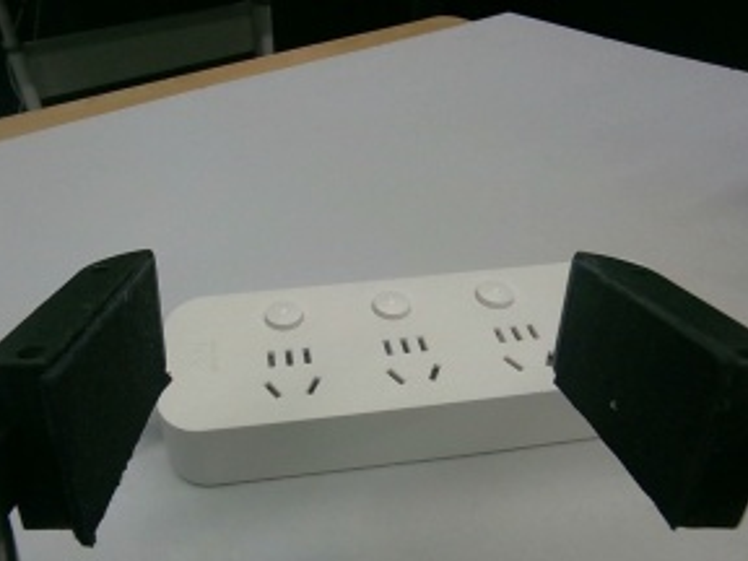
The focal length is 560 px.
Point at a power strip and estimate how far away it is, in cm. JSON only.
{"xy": [372, 372], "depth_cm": 19.2}
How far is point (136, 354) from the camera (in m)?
0.094
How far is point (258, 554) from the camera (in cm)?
17.3
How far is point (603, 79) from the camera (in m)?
0.513
